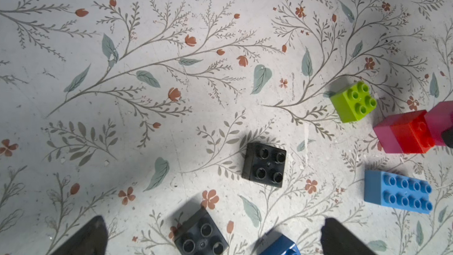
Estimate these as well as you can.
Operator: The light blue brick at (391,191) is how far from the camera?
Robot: approximately 21.2 centimeters
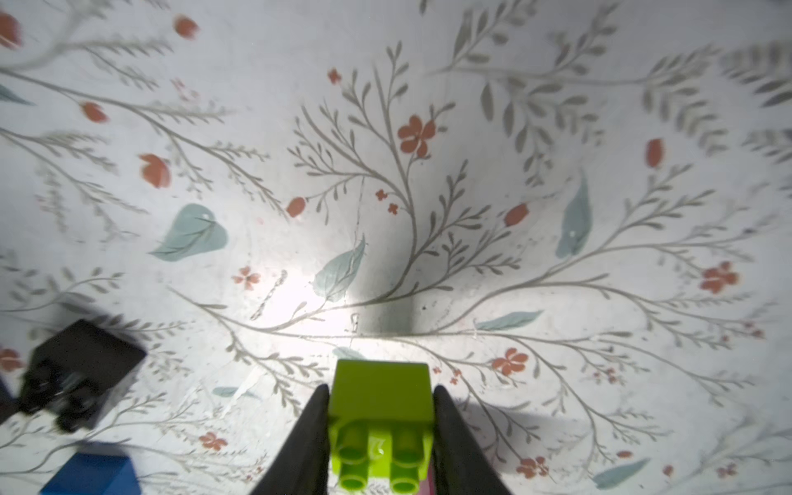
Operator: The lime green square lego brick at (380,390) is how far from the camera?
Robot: approximately 8.8 centimeters
